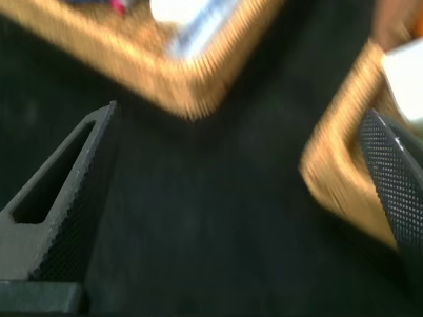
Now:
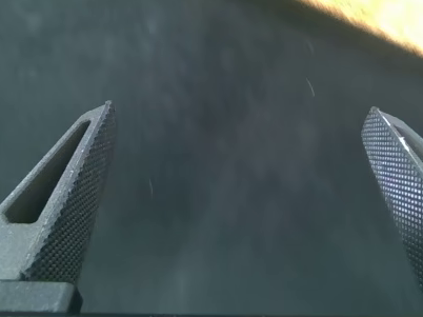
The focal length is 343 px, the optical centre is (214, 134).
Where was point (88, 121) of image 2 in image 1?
on the gripper
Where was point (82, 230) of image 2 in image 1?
on the gripper
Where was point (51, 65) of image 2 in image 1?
out of view
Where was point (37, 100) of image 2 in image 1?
out of view
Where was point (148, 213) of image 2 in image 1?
out of view
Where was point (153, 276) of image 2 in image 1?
out of view
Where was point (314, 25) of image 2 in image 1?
out of view
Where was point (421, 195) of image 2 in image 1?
on the gripper
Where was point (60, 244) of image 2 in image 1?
on the gripper
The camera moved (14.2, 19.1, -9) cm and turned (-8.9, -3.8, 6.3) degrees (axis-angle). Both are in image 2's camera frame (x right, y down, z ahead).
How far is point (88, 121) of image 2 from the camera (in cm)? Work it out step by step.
Same point in image 1: it moves with the camera, so can't triangulate
Estimated depth ≈ 11.2 cm
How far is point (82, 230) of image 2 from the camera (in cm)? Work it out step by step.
Same point in image 1: it moves with the camera, so can't triangulate
Estimated depth ≈ 9.4 cm
